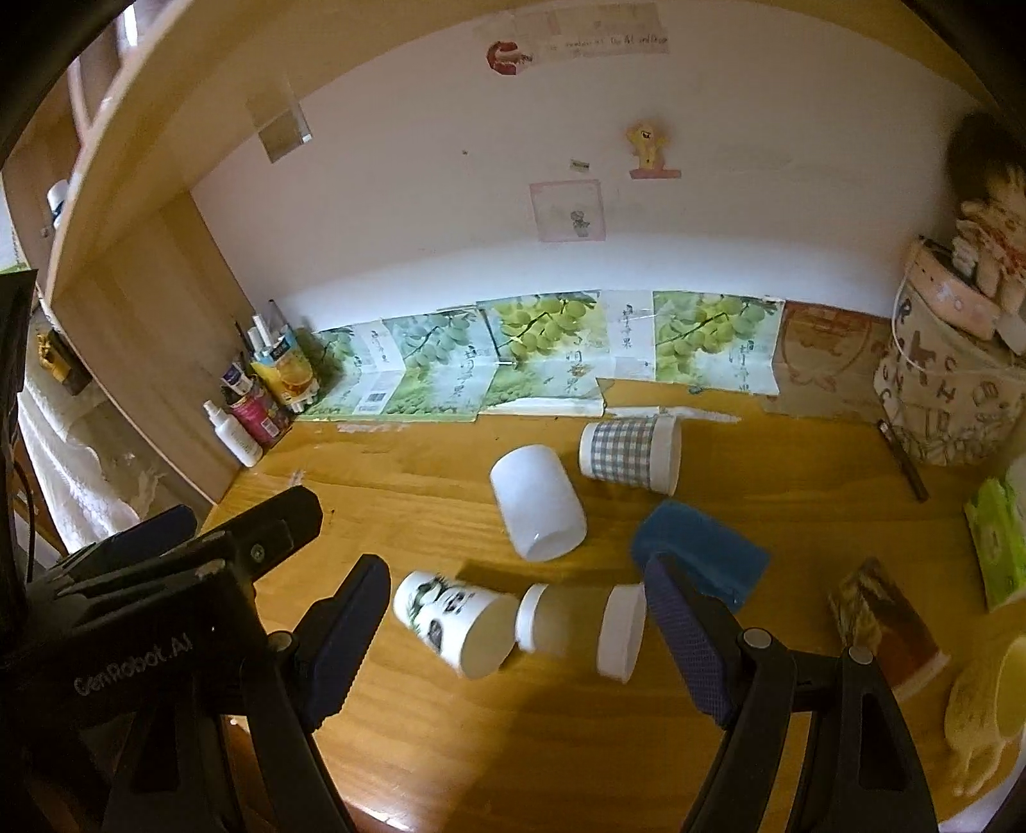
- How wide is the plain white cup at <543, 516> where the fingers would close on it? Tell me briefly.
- 0.064 m or so.
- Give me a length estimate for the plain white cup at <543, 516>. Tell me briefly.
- That's around 0.100 m.
